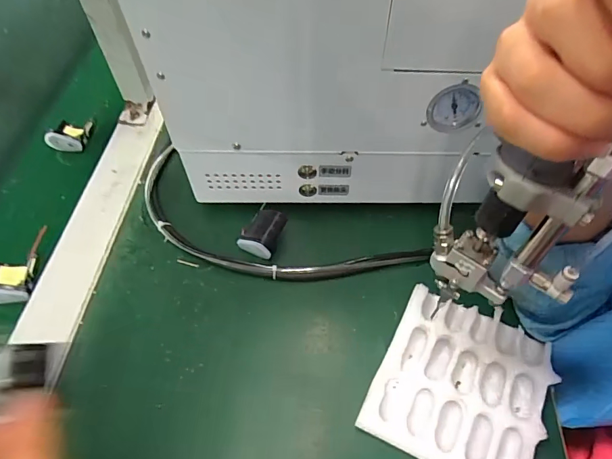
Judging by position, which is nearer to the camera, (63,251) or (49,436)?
(49,436)

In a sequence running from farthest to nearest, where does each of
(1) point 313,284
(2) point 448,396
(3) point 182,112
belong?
(1) point 313,284 → (3) point 182,112 → (2) point 448,396

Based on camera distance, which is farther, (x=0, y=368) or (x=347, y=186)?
(x=347, y=186)

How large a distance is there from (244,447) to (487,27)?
34.0cm

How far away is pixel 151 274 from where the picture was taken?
0.40 metres

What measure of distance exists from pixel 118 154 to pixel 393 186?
1.020ft

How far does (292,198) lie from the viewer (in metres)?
0.42

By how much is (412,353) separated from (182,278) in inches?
8.62

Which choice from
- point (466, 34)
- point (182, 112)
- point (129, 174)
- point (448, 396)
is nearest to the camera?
point (466, 34)

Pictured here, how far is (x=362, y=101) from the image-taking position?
1.077 feet

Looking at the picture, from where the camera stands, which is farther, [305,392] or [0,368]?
[305,392]

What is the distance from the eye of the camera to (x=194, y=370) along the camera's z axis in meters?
0.34

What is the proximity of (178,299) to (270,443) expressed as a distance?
0.502ft

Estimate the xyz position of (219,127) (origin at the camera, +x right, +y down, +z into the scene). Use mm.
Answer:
(-69, -82, 351)

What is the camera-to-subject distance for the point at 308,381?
1.073 ft

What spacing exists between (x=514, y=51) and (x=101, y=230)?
39.4 centimetres

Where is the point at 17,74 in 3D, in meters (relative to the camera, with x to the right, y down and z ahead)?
(-0.494, -0.265, 0.783)

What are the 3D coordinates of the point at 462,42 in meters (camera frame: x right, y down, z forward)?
(0.108, -0.127, 0.283)

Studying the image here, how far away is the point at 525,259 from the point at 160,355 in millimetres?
290

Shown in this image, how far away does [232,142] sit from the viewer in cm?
36.5

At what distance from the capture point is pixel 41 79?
792mm

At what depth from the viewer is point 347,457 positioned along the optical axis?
291 millimetres

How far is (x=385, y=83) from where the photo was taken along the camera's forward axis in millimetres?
313
